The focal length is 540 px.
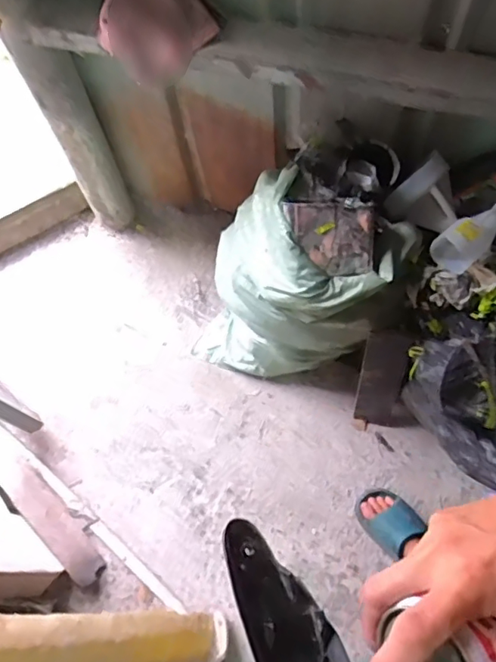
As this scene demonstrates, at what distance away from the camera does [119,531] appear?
1383 mm

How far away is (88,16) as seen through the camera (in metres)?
0.995

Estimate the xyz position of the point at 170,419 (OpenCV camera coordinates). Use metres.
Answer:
(-0.211, 0.241, 1.491)

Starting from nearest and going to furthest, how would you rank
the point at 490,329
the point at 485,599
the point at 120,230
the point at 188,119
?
the point at 485,599 < the point at 490,329 < the point at 188,119 < the point at 120,230

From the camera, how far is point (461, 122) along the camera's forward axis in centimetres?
94.9

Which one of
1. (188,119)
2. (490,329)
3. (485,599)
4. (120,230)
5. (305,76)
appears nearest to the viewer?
(485,599)

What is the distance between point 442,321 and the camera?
1109 mm

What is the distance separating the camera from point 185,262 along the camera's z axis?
1656 millimetres

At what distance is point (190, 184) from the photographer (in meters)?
1.581

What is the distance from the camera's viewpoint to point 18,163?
164.1 cm

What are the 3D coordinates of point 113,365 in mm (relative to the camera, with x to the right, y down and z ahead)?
(-380, 97, 1541)

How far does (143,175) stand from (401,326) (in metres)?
0.892

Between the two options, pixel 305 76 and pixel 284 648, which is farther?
pixel 305 76

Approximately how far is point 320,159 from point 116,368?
0.820 m

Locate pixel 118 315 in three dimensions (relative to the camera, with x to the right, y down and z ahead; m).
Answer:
(-0.383, -0.046, 1.602)

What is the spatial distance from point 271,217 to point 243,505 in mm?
771

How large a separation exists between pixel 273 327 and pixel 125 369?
0.529m

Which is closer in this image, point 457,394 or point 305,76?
point 305,76

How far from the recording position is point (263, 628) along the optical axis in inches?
14.50

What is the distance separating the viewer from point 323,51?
918 mm

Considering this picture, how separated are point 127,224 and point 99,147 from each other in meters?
0.330

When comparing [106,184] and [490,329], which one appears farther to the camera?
[106,184]

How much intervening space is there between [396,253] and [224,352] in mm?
641
